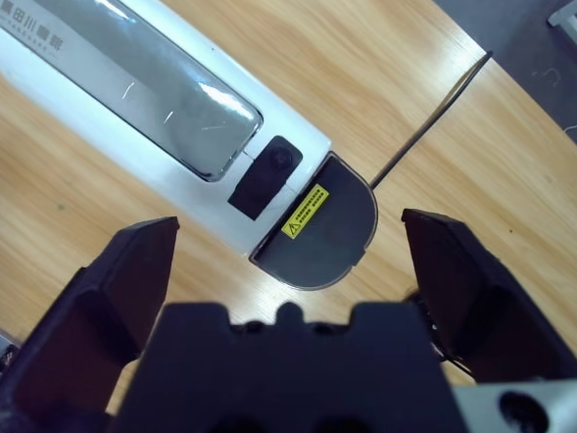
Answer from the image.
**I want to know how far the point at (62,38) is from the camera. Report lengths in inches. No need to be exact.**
I'd estimate 6 inches.

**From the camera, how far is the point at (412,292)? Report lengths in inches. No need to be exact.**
Close to 16 inches.

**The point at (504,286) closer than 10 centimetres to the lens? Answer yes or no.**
yes

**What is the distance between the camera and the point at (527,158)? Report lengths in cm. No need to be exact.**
Maybe 43 centimetres.

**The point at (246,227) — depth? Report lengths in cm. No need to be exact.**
17 centimetres from the camera.

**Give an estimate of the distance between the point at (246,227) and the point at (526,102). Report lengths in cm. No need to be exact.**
It's about 48 centimetres.

